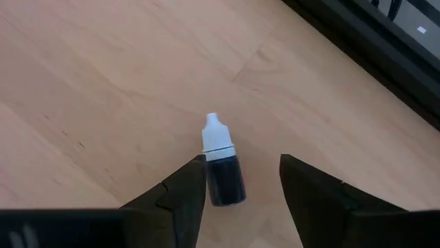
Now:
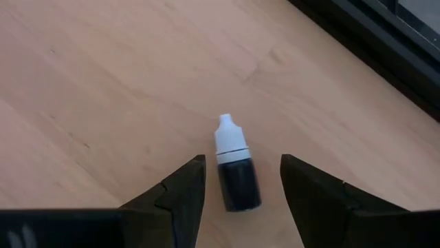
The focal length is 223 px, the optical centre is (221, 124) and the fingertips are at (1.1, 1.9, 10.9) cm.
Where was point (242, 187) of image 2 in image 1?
[227, 183]
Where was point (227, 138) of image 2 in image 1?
[213, 136]
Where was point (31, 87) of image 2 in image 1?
[28, 90]
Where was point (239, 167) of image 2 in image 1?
[225, 164]
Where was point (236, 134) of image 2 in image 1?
[222, 133]
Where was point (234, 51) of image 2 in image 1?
[223, 51]
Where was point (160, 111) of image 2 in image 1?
[151, 111]
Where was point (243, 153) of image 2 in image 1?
[229, 151]
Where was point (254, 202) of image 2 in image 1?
[238, 196]
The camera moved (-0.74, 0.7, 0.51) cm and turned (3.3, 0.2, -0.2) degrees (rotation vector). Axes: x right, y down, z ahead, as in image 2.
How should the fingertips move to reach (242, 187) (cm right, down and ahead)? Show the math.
Match in image 1: (227, 183)
Lens distortion: small
Corrected for the turn = (227, 183) rotated by (-3.3, -0.2, 0.2) degrees = (226, 197)
Shift in x = 226 - 242 = -16 px
Pixels from centre = 226 - 221 = 5 px
Depth = (focal length * move right - pixels from centre * move ahead) / shift = (223 * (-0.74) - 5 * 0.51) / (-16) = (-165.02 - 2.55) / (-16) = -167.57 / (-16) = 10.5 cm
Right of the camera = (x - centre x) * depth / focal length = (242 - 221) * 10.5 / 223 = 1.0 cm
Down from the camera = (y - centre y) * depth / focal length = (187 - 124) * 10.5 / 223 = 3.0 cm
Offset = (right, down, depth) - fingertips = (1.0, 3.0, 10.5) - (1.1, 1.9, 10.9) = (-0.1, 1.1, -0.4) cm
Would closing now pinch that exact spot? yes
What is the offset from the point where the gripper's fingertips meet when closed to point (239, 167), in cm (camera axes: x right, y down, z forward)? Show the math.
Match in image 1: (225, 164)
Lens distortion: small
Corrected for the turn = (225, 164) rotated by (-3.3, -0.2, 0.2) degrees = (224, 177)
Shift in x = 224 - 239 = -15 px
Pixels from centre = 224 - 221 = 3 px
Depth = (focal length * move right - pixels from centre * move ahead) / shift = (223 * (-0.74) - 3 * 0.51) / (-15) = (-165.02 - 1.53) / (-15) = -166.55 / (-15) = 11.1 cm
Right of the camera = (x - centre x) * depth / focal length = (239 - 221) * 11.1 / 223 = 0.9 cm
Down from the camera = (y - centre y) * depth / focal length = (167 - 124) * 11.1 / 223 = 2.1 cm
Offset = (right, down, depth) - fingertips = (0.9, 2.1, 11.1) - (1.1, 1.9, 10.9) = (-0.2, 0.2, 0.2) cm
Would closing now pinch that exact spot? yes
